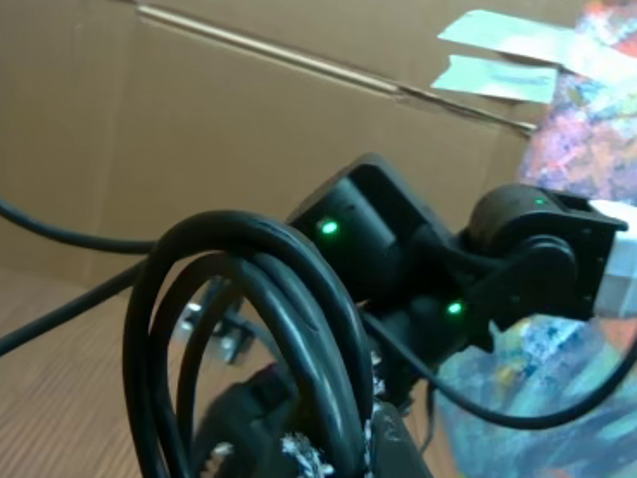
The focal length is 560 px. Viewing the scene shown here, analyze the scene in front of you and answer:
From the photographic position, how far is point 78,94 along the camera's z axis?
0.812 m

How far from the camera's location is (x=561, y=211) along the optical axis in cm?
29.4

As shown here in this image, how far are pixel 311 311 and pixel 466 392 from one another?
0.970m

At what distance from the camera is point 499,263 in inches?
11.77

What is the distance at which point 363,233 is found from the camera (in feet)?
1.009

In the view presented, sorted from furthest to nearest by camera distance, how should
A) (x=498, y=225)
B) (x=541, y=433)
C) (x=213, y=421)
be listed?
(x=541, y=433), (x=498, y=225), (x=213, y=421)

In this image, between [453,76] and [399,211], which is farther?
[453,76]

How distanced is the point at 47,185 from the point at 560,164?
77.9cm

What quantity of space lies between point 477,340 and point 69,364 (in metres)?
0.576

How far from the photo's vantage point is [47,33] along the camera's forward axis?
788mm

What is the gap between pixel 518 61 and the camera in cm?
79.4

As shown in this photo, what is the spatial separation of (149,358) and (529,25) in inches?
31.97

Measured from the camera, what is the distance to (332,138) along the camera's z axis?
0.829 m

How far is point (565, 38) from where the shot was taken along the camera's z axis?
2.570 feet

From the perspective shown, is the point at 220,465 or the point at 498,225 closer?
the point at 220,465

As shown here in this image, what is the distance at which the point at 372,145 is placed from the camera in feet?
2.731

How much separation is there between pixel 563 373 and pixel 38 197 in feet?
2.987

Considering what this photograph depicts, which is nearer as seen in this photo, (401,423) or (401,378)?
(401,423)

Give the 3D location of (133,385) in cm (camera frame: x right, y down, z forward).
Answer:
(-3.8, 3.0, 11.8)

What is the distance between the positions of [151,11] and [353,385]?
31.43 inches

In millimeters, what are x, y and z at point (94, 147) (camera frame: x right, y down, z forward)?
(-325, -133, 834)

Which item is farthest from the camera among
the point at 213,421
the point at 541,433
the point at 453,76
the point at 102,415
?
the point at 541,433

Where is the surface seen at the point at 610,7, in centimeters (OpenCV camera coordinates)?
(42.3, -33.6, 77.6)
